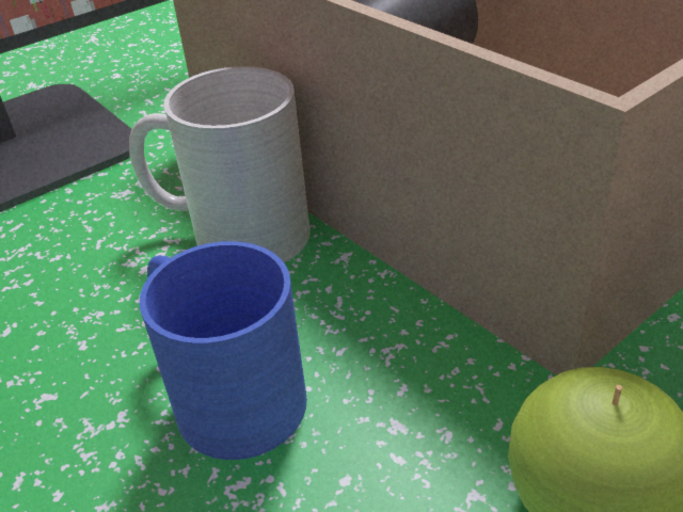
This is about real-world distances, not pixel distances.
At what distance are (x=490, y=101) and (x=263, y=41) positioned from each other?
0.639 feet

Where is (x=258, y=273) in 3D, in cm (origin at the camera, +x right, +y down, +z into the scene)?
(-4.4, 0.9, 39.6)

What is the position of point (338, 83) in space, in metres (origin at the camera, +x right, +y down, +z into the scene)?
(-0.002, -0.104, 0.453)

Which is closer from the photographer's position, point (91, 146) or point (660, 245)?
point (660, 245)

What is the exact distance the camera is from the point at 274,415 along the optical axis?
0.381m

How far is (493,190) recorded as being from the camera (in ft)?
1.282

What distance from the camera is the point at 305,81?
480 mm

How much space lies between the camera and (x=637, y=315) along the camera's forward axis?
436mm

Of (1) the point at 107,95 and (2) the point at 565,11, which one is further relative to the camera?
(1) the point at 107,95

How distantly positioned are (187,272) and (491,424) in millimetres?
180

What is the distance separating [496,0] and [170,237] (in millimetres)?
350

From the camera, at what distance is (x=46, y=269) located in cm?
52.5

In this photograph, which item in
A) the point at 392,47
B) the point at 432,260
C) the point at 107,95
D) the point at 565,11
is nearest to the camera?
the point at 392,47

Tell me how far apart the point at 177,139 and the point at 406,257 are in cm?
16.2

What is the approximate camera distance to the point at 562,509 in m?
0.307

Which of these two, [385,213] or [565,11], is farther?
[565,11]

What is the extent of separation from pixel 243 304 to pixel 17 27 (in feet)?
1.146

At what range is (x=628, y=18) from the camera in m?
0.565

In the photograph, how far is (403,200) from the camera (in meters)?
0.457

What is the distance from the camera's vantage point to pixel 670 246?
420 mm

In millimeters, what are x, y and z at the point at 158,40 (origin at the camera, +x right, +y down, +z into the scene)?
(-202, -238, 826)

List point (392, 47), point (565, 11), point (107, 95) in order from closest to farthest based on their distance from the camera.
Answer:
point (392, 47)
point (565, 11)
point (107, 95)

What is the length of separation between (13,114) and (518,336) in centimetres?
50.9
